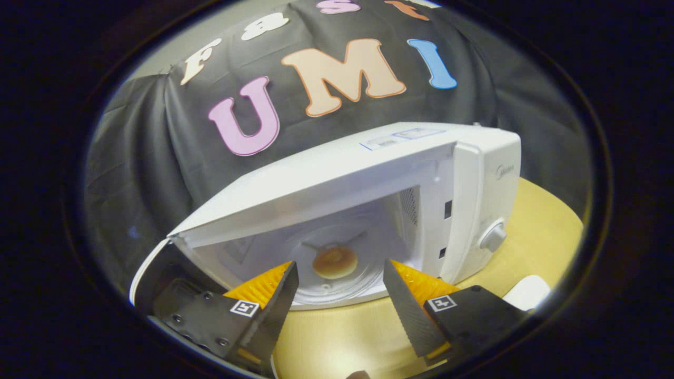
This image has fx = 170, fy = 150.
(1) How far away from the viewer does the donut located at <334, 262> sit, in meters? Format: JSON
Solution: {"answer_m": 0.278}
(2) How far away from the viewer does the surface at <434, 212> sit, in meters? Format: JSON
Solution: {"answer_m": 0.142}
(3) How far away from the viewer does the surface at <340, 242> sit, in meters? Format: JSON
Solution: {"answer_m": 0.347}
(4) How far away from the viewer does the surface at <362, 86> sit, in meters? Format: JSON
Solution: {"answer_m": 0.444}
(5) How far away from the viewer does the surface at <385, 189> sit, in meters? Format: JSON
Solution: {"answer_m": 0.124}
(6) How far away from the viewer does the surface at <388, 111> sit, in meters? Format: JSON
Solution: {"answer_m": 0.489}
